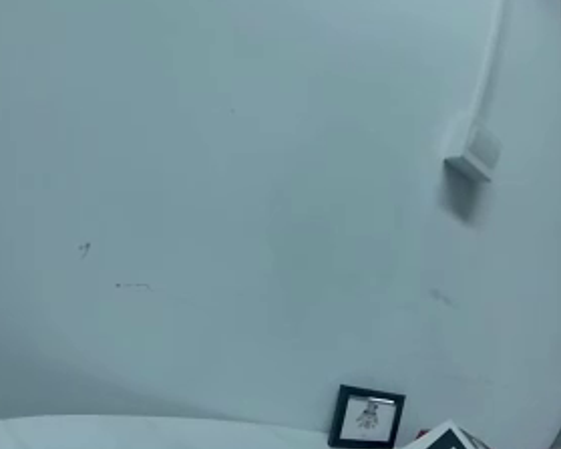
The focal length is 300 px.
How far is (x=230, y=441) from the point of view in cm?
36.4

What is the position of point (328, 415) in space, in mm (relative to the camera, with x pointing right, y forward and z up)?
(87, 463, -337)

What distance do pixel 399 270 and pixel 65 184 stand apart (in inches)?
20.42

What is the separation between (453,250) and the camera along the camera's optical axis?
526 mm

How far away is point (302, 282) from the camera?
45.5 centimetres

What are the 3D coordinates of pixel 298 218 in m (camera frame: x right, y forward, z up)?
(0.026, 0.455, 0.009)

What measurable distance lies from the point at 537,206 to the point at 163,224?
0.762 metres

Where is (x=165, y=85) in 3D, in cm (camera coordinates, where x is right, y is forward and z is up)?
(-15.1, 41.4, 19.3)

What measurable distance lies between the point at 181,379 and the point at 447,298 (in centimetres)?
50.0

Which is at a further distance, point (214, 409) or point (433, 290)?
point (433, 290)

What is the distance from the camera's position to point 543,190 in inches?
23.50

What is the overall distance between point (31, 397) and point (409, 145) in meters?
0.725

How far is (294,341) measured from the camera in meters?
0.451

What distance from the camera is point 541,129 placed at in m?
0.594

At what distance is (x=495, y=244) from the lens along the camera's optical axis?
0.556 m

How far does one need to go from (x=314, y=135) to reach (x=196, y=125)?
165 millimetres

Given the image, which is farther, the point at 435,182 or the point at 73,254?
the point at 435,182

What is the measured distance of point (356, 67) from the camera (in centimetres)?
48.0

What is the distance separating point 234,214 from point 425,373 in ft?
1.549

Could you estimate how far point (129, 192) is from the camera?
400 mm
